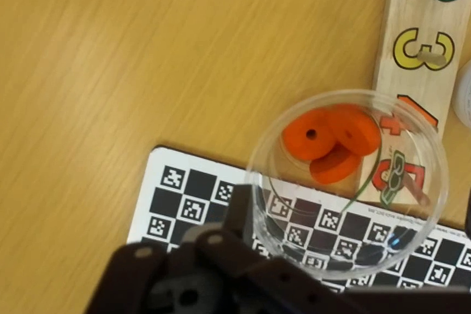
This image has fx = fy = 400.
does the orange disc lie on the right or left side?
right
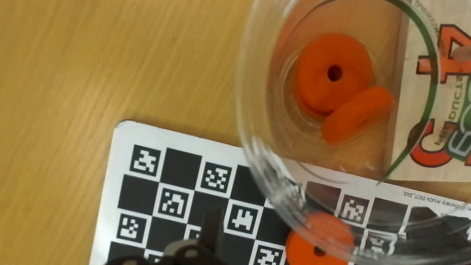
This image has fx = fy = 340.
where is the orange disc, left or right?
right
